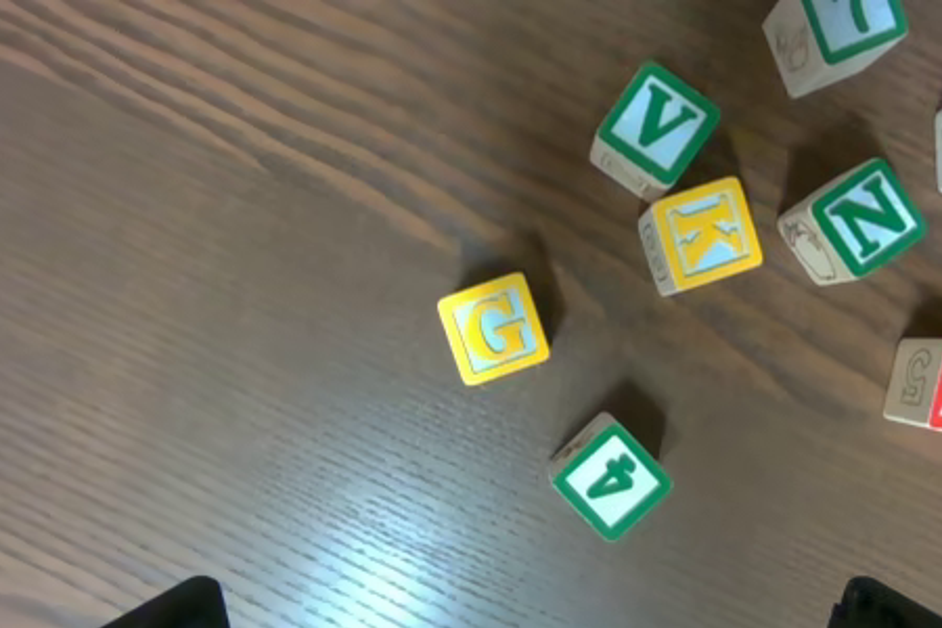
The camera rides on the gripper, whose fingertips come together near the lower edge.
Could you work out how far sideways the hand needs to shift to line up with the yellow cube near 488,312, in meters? left: 0.011
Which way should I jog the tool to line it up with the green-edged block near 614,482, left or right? right
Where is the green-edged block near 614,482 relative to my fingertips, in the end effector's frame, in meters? right: 0.030 / down: 0.058 / forward: 0.117
